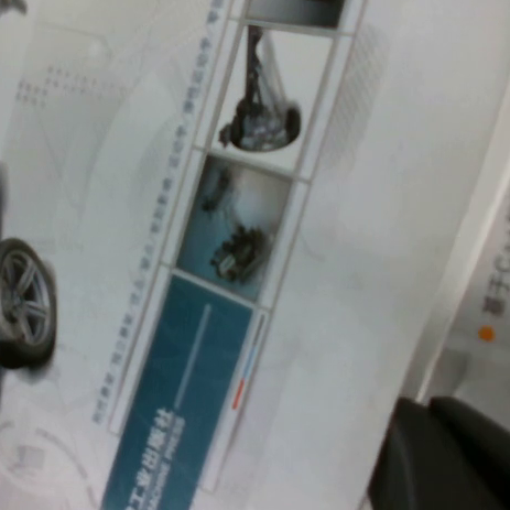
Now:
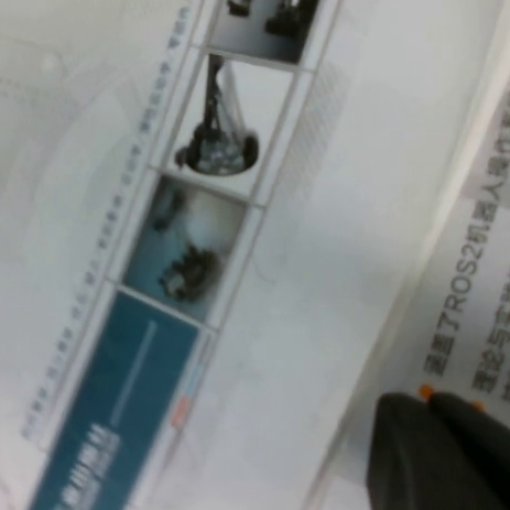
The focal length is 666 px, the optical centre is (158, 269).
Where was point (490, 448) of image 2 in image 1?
on the gripper
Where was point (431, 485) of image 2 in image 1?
on the gripper
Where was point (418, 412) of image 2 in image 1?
on the gripper
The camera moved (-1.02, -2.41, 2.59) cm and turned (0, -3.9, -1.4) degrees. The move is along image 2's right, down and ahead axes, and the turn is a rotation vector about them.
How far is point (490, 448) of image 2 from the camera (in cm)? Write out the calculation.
In image 1: it moves with the camera, so can't triangulate
Depth ≈ 9.5 cm
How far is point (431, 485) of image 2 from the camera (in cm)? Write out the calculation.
In image 1: it moves with the camera, so can't triangulate
Depth ≈ 8.6 cm
